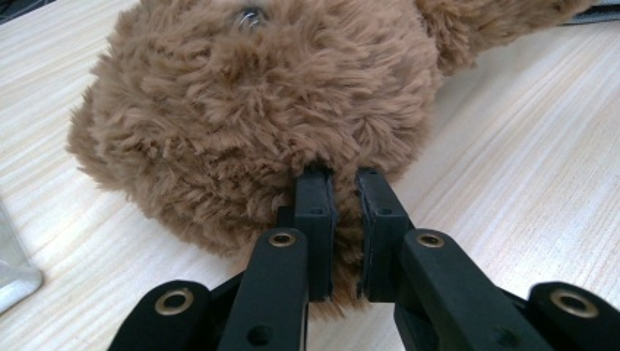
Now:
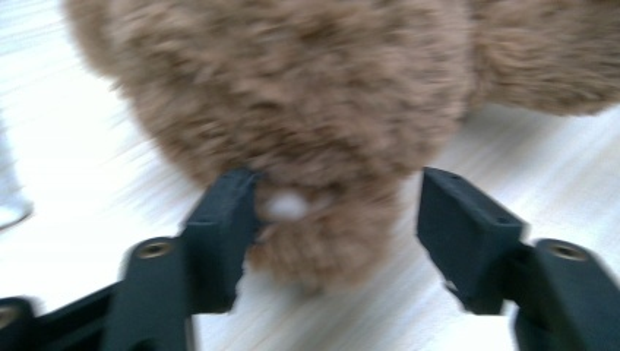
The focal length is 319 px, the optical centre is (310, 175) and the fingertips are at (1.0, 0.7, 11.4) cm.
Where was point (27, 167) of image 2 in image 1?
[30, 235]
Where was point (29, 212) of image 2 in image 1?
[45, 280]
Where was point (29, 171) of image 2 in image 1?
[34, 239]
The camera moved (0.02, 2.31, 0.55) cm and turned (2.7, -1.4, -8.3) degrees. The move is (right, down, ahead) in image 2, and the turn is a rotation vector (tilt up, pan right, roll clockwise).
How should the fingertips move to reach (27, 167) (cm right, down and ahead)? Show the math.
Match in image 1: (30, 235)
Lens distortion: small
With the camera's turn undone = (30, 235) rotated by (-2.7, 1.4, 8.3) degrees = (35, 209)
Disparity in y = 209 - 167 = 42 px
Pixels from centre = 209 - 175 = 34 px
Depth = (focal length · move down - pixels from centre · move ahead) / disparity = (319 · 2.31 - 34 · 0.55) / 42 = (736.89 - 18.7) / 42 = 718.19 / 42 = 17.1 cm
Right of the camera ≈ -15.4 cm
Down from the camera ≈ -0.4 cm
Offset = (right, down, depth) - fingertips = (-15.4, -0.4, 17.1) - (1.0, 0.7, 11.4) = (-16.4, -1.1, 5.7) cm
Would the fingertips close on that exact spot? no
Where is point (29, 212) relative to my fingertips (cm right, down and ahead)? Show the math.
Match in image 1: (45, 280)
Lens distortion: small
With the camera's turn undone = (45, 280) rotated by (-2.7, 1.4, 8.3) degrees = (41, 256)
Disparity in y = 256 - 212 = 44 px
Pixels from centre = 256 - 175 = 81 px
Depth = (focal length · move down - pixels from centre · move ahead) / disparity = (319 · 2.31 - 81 · 0.55) / 44 = (736.89 - 44.55) / 44 = 692.34 / 44 = 15.7 cm
Right of the camera ≈ -14.0 cm
Down from the camera ≈ 1.9 cm
Offset = (right, down, depth) - fingertips = (-14.0, 1.9, 15.7) - (1.0, 0.7, 11.4) = (-15.0, 1.2, 4.3) cm
Would the fingertips close on that exact spot? no
